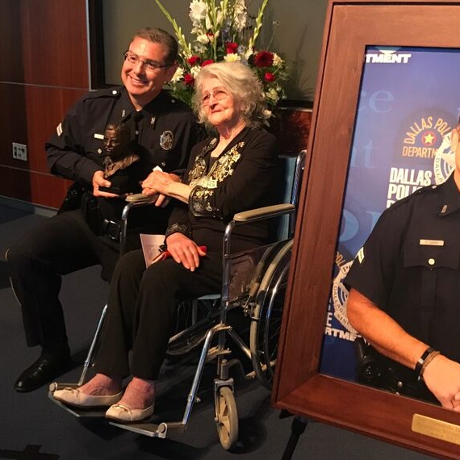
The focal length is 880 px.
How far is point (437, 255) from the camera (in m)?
1.894
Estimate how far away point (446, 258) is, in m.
1.887
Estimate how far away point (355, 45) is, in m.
1.928
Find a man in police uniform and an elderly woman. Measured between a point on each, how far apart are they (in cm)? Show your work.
Man in police uniform: at (84, 167), depth ~ 292.1 cm
Elderly woman: at (187, 237), depth ~ 274.1 cm
Gap in the image plane ~ 43.7 cm
Depth gap = 292.1 - 274.1 = 18.0 cm
Straight-line distance = sqrt(gap in the image plane**2 + depth gap**2) = sqrt(43.7**2 + 18.0**2) = 47.3 cm
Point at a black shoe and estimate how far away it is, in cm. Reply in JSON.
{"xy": [43, 370], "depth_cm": 289.5}
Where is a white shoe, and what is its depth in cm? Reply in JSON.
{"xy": [85, 398], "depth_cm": 255.4}
